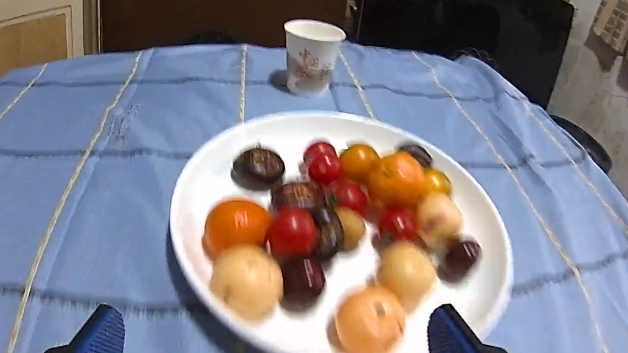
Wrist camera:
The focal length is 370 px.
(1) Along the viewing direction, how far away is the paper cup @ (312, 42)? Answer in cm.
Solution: 39.7 cm
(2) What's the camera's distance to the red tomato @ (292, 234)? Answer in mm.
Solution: 223 mm
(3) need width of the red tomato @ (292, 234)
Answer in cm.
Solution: 3.1 cm
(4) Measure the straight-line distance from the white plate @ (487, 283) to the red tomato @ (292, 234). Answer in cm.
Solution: 15.0 cm
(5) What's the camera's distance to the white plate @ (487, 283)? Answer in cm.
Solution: 23.6 cm
